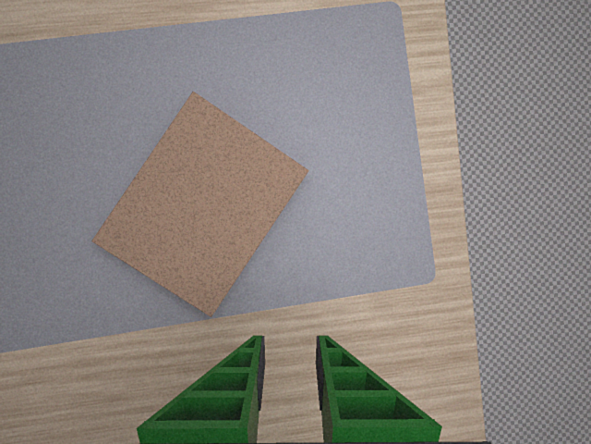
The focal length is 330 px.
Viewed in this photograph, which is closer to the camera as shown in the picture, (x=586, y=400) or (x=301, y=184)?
(x=301, y=184)

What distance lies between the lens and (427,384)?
0.304 metres

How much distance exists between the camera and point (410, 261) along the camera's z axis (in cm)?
30.0

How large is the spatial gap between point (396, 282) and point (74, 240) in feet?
0.931

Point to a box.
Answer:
(200, 204)

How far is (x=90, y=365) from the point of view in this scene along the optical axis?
0.285m

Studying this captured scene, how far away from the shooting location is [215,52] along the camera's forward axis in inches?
11.20

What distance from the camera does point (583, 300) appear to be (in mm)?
951

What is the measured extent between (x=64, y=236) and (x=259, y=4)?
10.27 inches

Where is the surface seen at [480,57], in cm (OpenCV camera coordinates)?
(51.4, -45.5, 91.5)

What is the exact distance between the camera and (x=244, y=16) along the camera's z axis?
0.938 ft

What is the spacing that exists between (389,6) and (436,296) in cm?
26.4

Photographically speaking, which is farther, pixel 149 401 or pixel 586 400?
pixel 586 400

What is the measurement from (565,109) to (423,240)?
38.09 inches

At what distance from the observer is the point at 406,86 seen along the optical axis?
0.970ft

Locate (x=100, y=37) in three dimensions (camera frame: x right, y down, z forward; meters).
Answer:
(-0.165, -0.156, 0.278)

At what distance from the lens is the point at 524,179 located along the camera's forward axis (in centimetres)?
93.1
